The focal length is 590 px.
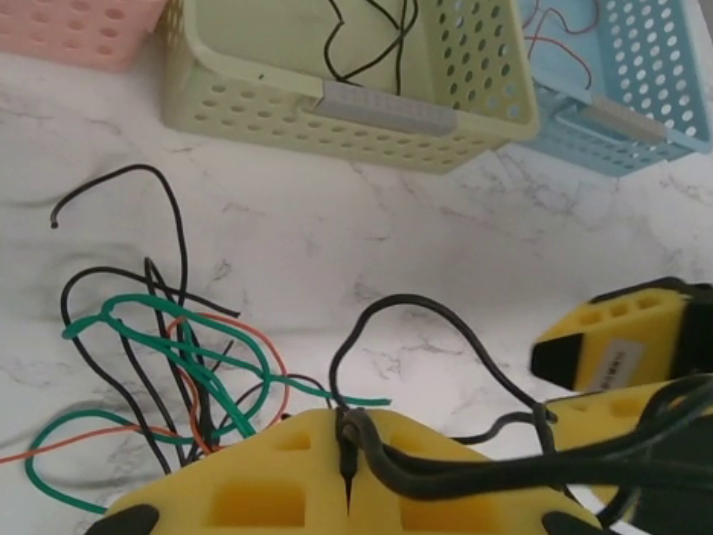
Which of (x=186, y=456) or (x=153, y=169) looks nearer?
(x=186, y=456)

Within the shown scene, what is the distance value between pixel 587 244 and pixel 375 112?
265 mm

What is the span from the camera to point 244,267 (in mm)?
324

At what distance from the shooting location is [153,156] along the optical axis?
0.31 metres

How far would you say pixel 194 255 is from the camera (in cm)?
31.1

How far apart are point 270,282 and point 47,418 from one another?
0.418 ft

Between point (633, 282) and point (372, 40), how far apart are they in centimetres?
29.1

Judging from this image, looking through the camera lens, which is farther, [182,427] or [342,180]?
[342,180]

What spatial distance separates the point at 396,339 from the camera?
36.2cm

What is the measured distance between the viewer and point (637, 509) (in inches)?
7.40

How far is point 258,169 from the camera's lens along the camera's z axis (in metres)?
0.34

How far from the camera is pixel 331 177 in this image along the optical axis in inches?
14.58

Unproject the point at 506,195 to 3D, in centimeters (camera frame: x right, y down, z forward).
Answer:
(11.3, -5.4, 44.9)

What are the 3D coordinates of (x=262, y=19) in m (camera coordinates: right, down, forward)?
(-0.059, -0.158, 0.373)

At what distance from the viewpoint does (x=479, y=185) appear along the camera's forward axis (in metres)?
0.44

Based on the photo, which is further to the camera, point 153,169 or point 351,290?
point 351,290

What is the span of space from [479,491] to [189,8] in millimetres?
250
